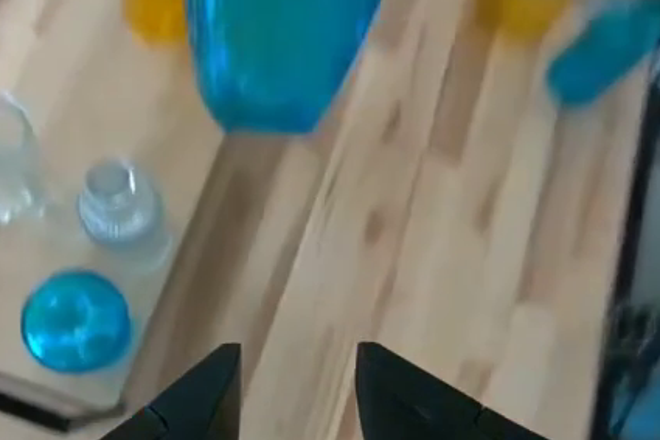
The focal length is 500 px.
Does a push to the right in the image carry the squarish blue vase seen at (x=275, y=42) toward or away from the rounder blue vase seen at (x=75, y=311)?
Away from.

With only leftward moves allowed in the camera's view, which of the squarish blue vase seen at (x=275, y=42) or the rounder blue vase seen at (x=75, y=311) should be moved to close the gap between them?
The squarish blue vase.

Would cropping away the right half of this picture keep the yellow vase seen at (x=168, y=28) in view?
Yes.

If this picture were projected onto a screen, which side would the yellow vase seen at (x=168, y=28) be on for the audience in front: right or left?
Left.

